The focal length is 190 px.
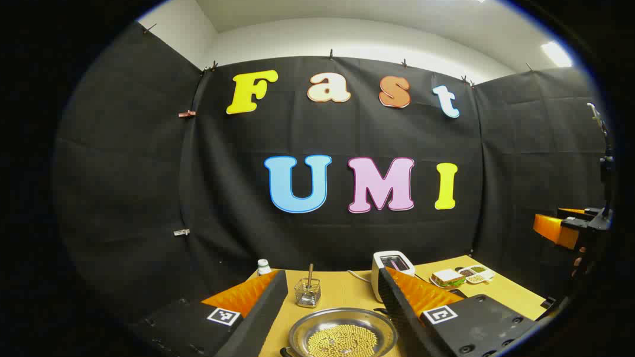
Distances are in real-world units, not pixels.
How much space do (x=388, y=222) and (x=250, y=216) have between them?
0.742m

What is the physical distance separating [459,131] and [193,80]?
1.829 metres

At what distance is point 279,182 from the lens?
96.7 centimetres

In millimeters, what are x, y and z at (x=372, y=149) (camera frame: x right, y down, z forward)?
(279, -174, 951)

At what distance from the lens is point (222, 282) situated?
90.8cm

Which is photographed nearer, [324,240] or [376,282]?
[376,282]

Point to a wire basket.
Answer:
(308, 291)

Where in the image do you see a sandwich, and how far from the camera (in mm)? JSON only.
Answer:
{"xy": [447, 276], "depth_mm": 533}

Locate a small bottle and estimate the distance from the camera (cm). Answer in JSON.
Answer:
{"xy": [263, 267], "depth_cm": 59.8}

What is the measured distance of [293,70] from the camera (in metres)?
0.972

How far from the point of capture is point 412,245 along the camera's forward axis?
3.072 feet

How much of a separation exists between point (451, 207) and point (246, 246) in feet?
4.020

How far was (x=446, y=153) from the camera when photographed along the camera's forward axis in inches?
36.56

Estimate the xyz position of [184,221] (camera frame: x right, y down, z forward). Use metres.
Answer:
(-0.854, 0.292, 0.962)

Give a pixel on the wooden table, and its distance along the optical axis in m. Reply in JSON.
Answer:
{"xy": [343, 292], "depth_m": 0.645}

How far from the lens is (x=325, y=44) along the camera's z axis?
0.991m

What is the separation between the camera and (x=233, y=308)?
0.079 metres

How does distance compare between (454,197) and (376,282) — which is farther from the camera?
(454,197)

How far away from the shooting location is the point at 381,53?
3.176ft

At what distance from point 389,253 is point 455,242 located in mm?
640

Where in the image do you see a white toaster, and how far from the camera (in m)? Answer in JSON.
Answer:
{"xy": [381, 260], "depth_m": 0.651}

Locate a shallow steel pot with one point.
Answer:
[342, 337]
